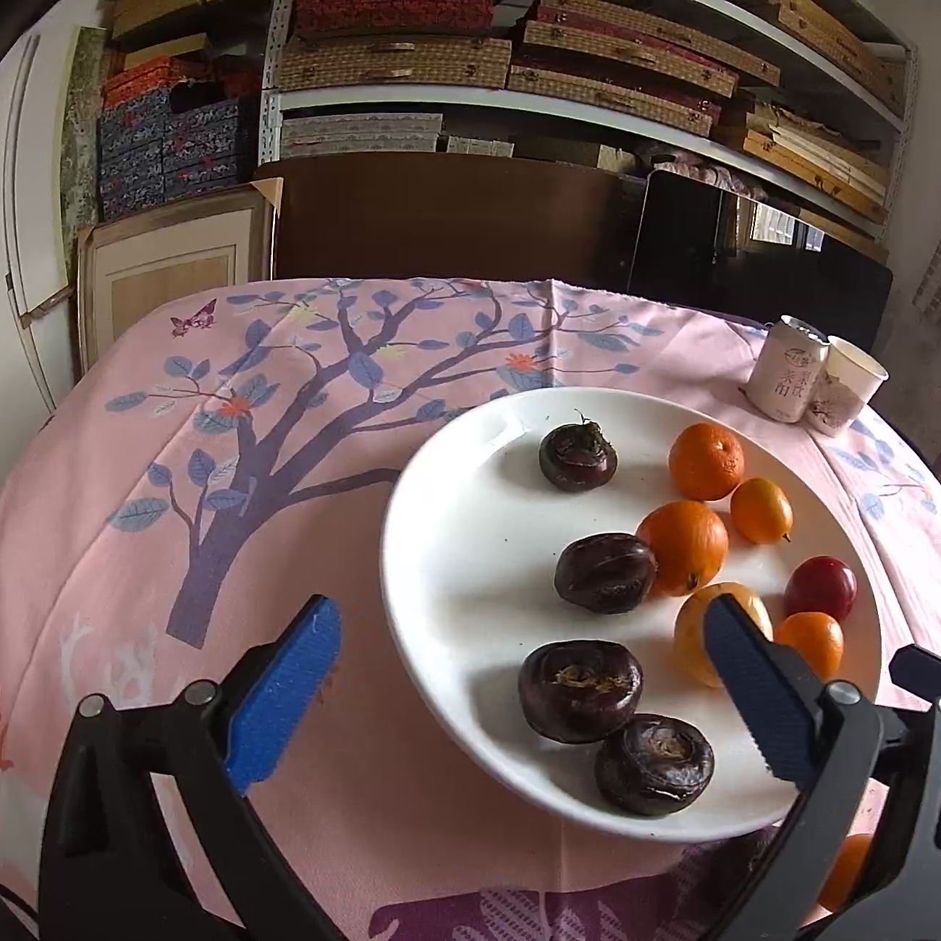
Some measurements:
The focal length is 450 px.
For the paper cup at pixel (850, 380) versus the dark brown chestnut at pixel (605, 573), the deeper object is the paper cup.
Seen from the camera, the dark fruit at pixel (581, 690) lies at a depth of 12.9 centimeters.
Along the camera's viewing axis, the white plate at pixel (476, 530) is 21.0 centimeters out.
